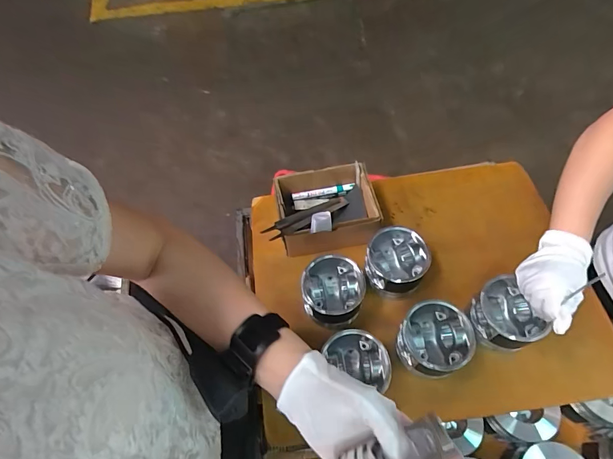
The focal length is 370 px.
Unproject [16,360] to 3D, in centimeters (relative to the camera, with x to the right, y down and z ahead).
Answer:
(-15.4, 7.0, 19.5)

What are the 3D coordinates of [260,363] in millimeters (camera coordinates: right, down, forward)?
(-42, 122, 334)

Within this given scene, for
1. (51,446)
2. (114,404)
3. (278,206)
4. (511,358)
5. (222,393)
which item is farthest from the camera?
(278,206)

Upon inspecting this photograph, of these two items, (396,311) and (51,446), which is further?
(396,311)

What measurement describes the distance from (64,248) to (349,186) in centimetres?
63.3

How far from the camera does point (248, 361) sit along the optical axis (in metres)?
0.34

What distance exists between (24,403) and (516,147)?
6.683 ft

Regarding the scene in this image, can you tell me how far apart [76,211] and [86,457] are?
0.534 feet

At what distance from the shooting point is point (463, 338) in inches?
23.48

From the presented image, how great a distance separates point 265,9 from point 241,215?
2.18 metres

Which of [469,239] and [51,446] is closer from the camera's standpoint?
[51,446]

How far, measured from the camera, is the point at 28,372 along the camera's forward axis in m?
0.20

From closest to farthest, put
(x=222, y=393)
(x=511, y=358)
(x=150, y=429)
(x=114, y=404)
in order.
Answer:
(x=114, y=404)
(x=150, y=429)
(x=222, y=393)
(x=511, y=358)

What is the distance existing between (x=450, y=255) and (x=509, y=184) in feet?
0.73

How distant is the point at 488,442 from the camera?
670 mm

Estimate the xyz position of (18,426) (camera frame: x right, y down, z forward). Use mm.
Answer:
(-147, 101, 188)

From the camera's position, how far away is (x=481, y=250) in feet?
2.53

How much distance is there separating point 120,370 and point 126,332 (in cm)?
2.7

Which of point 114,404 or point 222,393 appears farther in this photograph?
point 222,393

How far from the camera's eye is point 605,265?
74.2cm

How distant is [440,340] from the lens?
24.63 inches

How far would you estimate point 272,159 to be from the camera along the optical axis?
2.13m

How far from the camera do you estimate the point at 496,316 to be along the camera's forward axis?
2.017 feet
